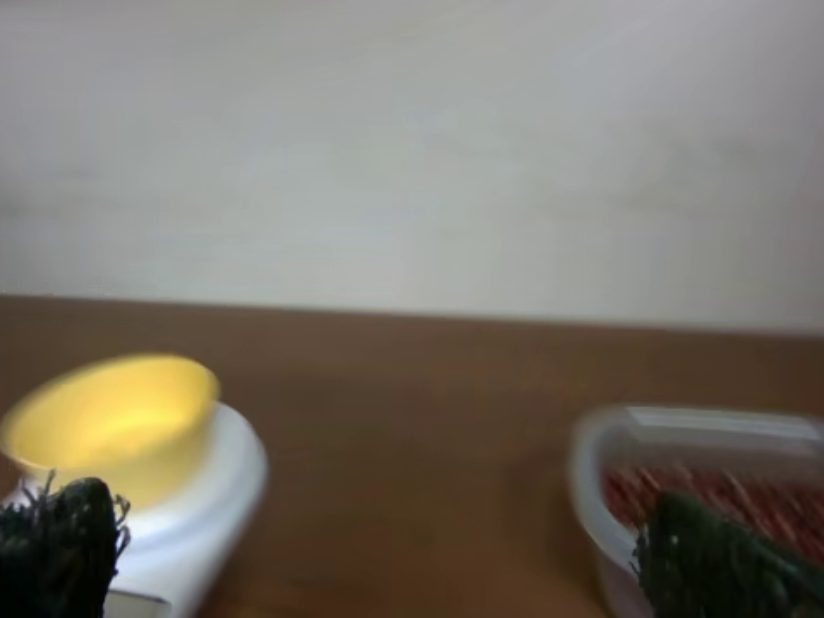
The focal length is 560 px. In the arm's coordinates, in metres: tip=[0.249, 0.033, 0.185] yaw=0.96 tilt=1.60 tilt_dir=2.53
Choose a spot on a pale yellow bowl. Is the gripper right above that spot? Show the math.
Pale yellow bowl: pixel (110, 423)
Going straight down, the gripper lands: below the picture
Offset right in the picture: about -0.204 m
Offset up in the picture: about 0.249 m
Picture right, in the arm's axes = (cos(yaw), sin(yaw)) = (cos(0.96), sin(0.96)) = (0.574, 0.819)
Picture up, in the arm's axes = (-sin(yaw), cos(yaw)) = (-0.819, 0.574)
Move = offset right * picture right + offset up * picture up = -0.204 * (0.574, 0.819) + 0.249 * (-0.819, 0.574) = (-0.321, -0.024) m
Target = tip + move = (0.249, 0.033) + (-0.321, -0.024) = (-0.072, 0.009) m
Distance to move = sqrt((-0.321)^2 + (-0.024)^2) = 0.322 m
Lined up (within 0.02 m)? 0.322 >= 0.02, so no
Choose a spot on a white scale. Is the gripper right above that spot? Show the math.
White scale: pixel (187, 531)
Going straight down, the gripper lands: below the picture
Offset right in the picture: about -0.128 m
Offset up in the picture: about 0.172 m
Picture right, in the arm's axes = (cos(yaw), sin(yaw)) = (cos(0.96), sin(0.96)) = (0.574, 0.819)
Picture up, in the arm's axes = (-sin(yaw), cos(yaw)) = (-0.819, 0.574)
Move = offset right * picture right + offset up * picture up = -0.128 * (0.574, 0.819) + 0.172 * (-0.819, 0.574) = (-0.214, -0.006) m
Target = tip + move = (0.249, 0.033) + (-0.214, -0.006) = (0.035, 0.027) m
Distance to move = sqrt((-0.214)^2 + (-0.006)^2) = 0.214 m
Lined up (within 0.02 m)? 0.214 >= 0.02, so no
